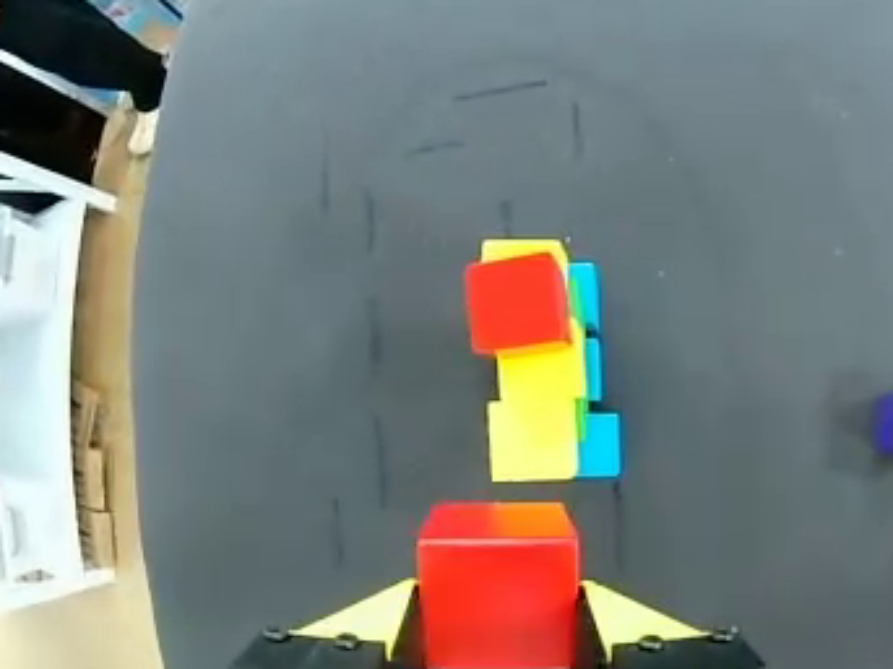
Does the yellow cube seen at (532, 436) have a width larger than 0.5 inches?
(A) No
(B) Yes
(B) Yes
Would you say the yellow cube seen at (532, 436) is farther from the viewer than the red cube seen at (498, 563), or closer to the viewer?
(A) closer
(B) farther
(B) farther
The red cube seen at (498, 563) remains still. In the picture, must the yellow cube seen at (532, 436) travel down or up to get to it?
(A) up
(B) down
(B) down
